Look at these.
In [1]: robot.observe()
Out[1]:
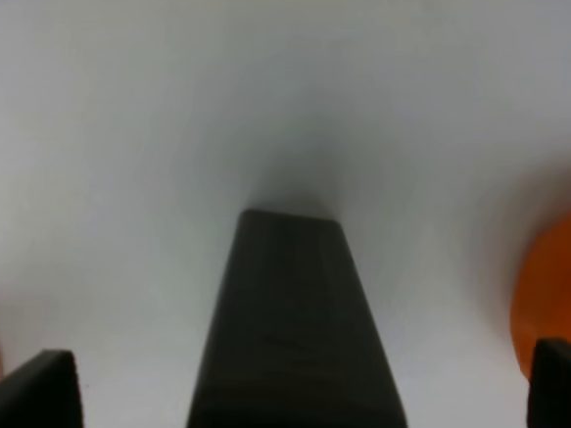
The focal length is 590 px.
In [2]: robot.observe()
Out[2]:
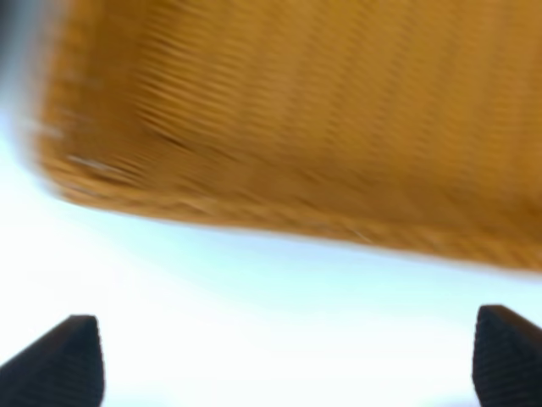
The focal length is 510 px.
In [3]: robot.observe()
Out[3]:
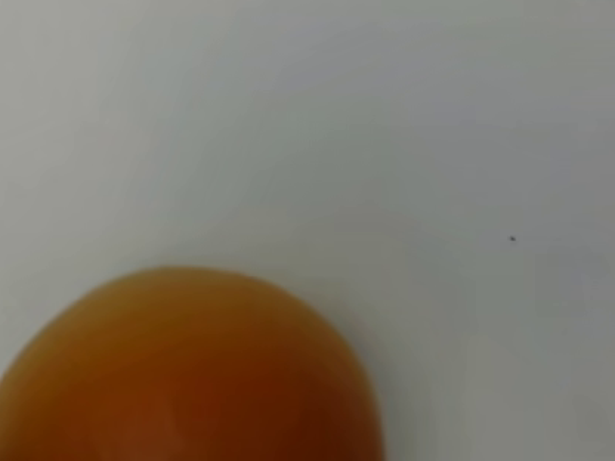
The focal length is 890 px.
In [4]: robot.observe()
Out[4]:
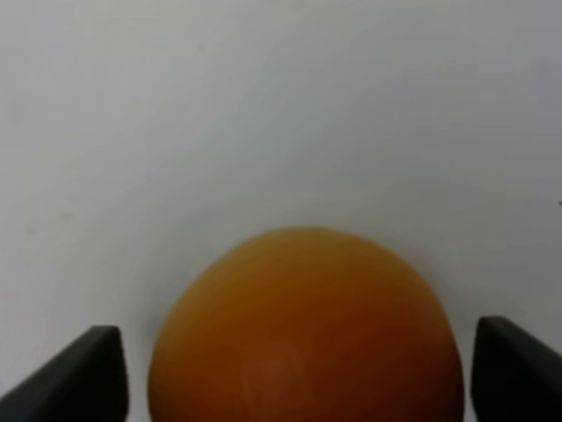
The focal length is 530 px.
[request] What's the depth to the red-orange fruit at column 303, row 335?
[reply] Depth: 9.0 cm.
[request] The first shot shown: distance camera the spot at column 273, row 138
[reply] The camera is 18.5 cm from the spot at column 273, row 138.
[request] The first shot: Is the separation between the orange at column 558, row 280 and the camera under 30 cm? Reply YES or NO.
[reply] YES.
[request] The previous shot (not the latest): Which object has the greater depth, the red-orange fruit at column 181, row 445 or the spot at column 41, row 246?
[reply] The spot at column 41, row 246 lies farther out.
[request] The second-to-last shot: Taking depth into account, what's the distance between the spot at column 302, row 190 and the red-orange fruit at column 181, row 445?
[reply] Approximately 6.4 cm.
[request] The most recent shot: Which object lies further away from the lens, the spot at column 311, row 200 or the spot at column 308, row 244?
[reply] That's the spot at column 311, row 200.
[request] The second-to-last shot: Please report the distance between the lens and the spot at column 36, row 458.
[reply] Its depth is about 11.9 cm.
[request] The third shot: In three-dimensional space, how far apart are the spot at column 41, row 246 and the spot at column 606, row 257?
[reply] 10.7 cm or so.
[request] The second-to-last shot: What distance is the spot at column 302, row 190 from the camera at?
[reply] It's about 16.6 cm away.
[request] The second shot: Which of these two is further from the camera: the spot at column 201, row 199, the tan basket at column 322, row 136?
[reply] The tan basket at column 322, row 136 lies farther out.
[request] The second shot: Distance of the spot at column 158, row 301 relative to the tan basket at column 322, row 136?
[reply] My estimate is 12.7 cm.
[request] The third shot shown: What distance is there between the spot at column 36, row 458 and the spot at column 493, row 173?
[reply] Around 9.7 cm, point to point.
